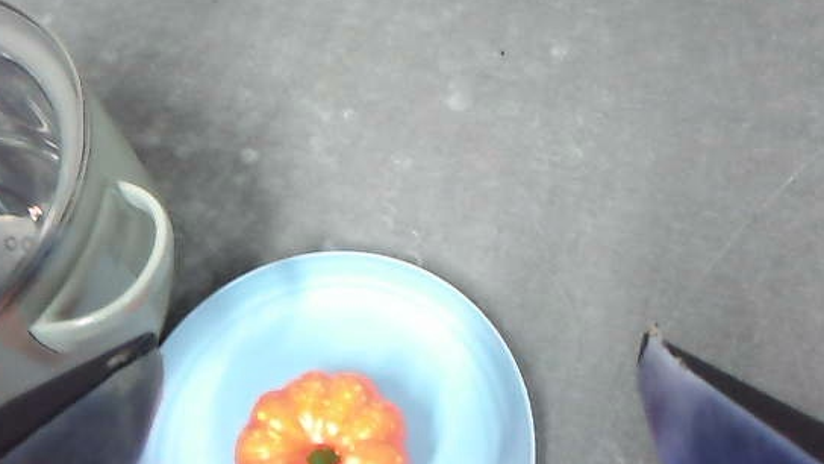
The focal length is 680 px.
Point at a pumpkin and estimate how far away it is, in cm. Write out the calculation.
Position in the image: (321, 457)
Edges: (235, 463), (406, 463)
Size in pixels = 406 - 235 = 171 px
True size: about 7.5 cm
Depth = focal length * true size / size in pixels = 680 * 7.5 / 171 = 29.8 cm
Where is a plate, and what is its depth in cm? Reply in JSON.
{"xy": [361, 313], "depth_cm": 38.6}
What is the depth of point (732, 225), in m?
0.417
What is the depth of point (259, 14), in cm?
51.9
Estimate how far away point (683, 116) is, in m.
0.461
